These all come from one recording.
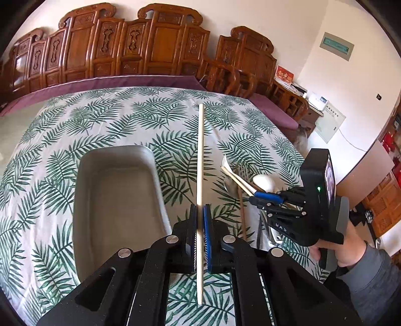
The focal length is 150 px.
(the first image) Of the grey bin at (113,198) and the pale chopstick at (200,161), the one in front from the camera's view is the pale chopstick.
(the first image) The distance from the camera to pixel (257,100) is 1117 mm.
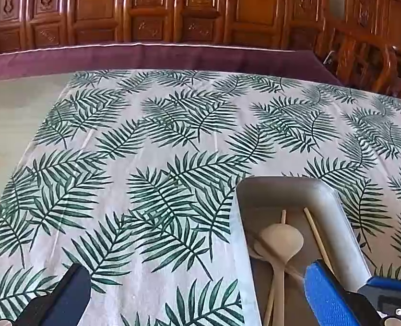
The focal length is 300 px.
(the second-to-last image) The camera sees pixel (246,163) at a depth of 368 mm.
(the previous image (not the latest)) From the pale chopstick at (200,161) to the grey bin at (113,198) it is 164 mm.
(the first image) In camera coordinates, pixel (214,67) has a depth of 872 mm.
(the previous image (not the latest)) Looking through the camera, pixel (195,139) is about 374 mm away.
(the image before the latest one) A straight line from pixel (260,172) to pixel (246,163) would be 40 mm long.
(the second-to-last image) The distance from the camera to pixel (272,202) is 237 mm.
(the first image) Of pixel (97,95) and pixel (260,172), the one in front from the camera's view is pixel (260,172).
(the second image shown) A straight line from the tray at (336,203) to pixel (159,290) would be 215 mm long.
